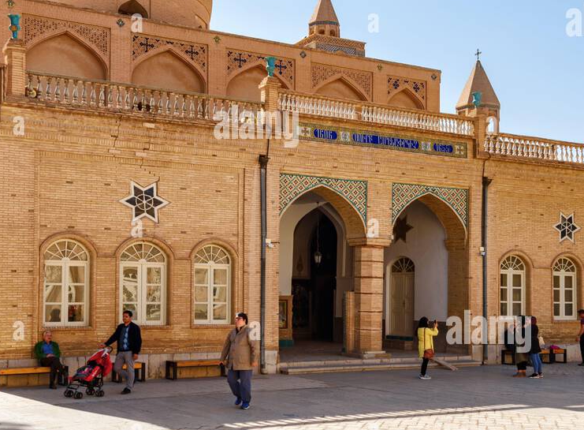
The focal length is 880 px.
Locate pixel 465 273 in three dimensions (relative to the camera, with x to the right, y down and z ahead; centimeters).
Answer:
(392, 131, 2024)

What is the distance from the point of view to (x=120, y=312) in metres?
15.7

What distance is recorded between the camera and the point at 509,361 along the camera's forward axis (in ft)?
67.1

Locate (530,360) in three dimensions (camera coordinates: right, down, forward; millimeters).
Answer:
(5017, 3048, 19058)

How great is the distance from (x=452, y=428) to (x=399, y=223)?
442 inches

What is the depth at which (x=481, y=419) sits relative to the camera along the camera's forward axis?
1200cm

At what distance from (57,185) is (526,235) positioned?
11532mm

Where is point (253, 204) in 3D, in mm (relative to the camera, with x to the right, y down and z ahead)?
(-763, -204, 17377)

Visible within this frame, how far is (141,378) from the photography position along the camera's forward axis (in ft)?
51.2

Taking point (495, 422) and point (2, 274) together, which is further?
point (2, 274)

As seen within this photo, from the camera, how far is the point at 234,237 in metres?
17.2

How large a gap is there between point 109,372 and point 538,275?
11.6 m

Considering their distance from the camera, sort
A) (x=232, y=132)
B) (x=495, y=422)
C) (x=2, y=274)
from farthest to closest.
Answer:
(x=232, y=132) > (x=2, y=274) > (x=495, y=422)

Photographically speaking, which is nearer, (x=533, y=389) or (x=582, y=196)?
(x=533, y=389)

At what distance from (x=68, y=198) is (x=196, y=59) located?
9.80 meters

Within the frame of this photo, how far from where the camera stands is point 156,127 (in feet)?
53.0

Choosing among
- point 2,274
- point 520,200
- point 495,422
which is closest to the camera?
point 495,422

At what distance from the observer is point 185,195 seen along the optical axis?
652 inches

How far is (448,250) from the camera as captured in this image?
20.7 m

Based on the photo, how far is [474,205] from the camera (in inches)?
802

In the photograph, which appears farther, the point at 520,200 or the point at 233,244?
the point at 520,200

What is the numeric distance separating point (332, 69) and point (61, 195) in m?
13.4

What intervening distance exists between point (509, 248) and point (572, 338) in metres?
3.12
